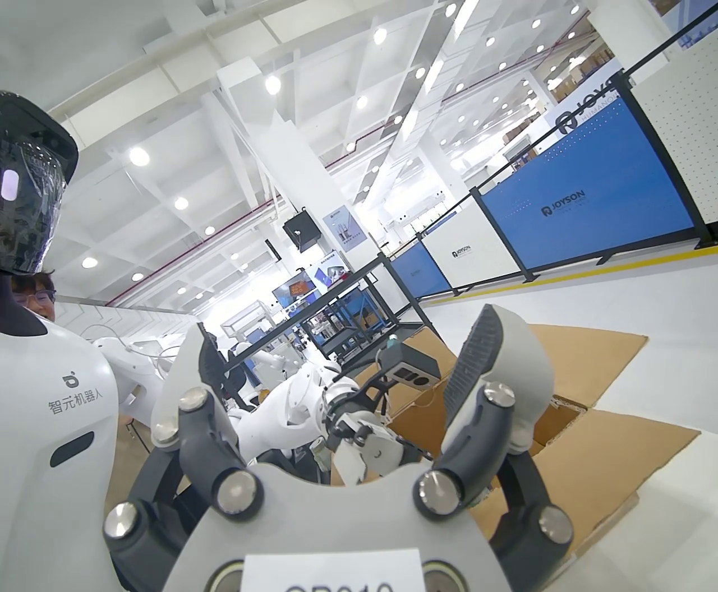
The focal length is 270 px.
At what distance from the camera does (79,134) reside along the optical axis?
3.07m

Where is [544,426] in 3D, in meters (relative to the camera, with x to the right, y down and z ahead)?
(0.299, 0.212, 0.399)

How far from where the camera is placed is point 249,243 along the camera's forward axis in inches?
238.56

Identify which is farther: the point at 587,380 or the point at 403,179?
the point at 403,179

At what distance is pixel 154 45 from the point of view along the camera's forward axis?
3063 millimetres

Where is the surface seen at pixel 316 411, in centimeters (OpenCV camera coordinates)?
(-4.4, 16.1, 35.5)

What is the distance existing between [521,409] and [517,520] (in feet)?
0.09

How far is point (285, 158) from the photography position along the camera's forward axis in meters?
3.72

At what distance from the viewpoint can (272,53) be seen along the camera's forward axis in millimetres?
3498

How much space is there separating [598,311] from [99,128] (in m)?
5.33

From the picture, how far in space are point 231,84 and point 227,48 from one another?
629 mm

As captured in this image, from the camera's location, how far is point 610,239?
79.28 inches

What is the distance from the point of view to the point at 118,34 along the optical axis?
2.73m

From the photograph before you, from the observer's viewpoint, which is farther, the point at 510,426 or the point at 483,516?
the point at 483,516

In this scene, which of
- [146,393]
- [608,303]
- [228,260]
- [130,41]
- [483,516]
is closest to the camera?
[483,516]

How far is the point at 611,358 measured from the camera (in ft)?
1.03

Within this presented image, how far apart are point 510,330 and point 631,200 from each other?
2605 mm

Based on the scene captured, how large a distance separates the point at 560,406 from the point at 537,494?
1.171 ft

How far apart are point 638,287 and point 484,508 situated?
214.7 cm

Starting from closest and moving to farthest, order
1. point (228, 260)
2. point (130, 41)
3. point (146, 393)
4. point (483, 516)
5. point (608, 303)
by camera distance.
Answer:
point (483, 516) → point (146, 393) → point (608, 303) → point (130, 41) → point (228, 260)

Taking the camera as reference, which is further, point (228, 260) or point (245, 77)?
point (228, 260)

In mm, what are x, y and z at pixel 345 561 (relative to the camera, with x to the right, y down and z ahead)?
(-1, 50, 48)

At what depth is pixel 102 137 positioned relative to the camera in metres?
3.13
